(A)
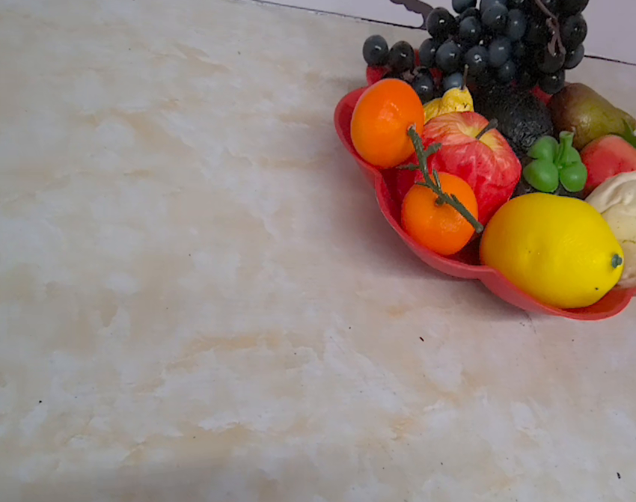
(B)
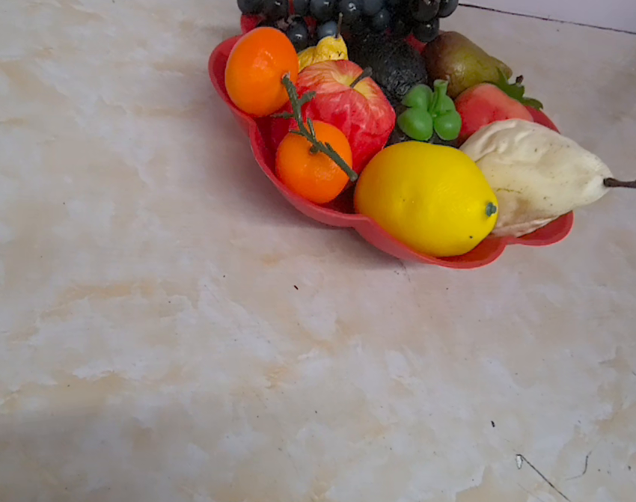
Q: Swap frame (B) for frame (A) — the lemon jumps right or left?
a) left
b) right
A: b
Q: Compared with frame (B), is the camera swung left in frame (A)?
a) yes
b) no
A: a
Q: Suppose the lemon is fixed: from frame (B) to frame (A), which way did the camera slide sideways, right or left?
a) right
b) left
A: b
